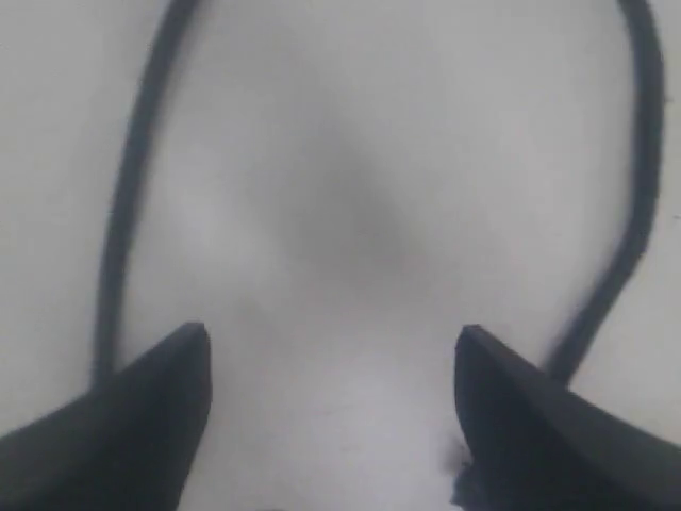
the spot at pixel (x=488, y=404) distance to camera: 3.9 inches
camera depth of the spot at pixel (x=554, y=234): 6.4 inches
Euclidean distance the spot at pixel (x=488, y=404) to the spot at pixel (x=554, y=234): 3.2 inches
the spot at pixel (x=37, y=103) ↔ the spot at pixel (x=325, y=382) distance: 4.7 inches
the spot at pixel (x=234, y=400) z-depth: 6.4 inches
